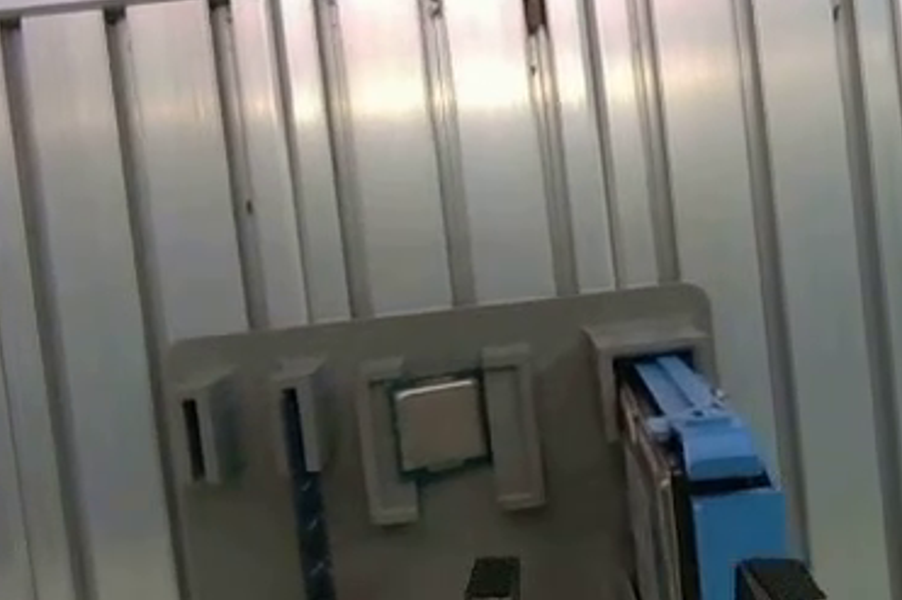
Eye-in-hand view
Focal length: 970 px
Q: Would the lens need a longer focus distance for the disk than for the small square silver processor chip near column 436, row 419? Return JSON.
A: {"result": "no"}
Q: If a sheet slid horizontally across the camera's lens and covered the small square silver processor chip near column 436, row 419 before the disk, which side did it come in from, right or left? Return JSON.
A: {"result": "left"}
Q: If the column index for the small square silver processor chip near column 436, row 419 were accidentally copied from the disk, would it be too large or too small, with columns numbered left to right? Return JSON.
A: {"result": "too large"}
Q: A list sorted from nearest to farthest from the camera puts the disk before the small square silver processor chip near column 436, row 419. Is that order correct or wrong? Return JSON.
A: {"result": "correct"}
